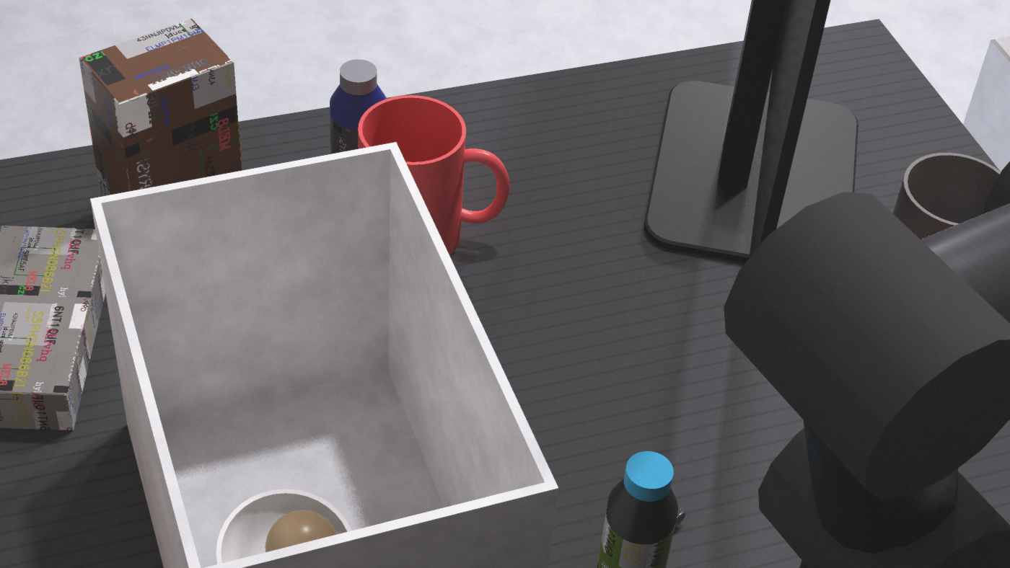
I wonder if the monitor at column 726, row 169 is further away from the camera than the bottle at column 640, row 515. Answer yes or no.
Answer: Yes
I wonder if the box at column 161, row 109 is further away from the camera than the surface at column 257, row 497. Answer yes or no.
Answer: Yes
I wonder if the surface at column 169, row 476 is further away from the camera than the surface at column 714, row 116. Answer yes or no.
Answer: No
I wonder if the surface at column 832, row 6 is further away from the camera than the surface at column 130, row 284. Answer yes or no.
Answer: Yes
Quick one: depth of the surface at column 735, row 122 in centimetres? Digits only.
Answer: 135
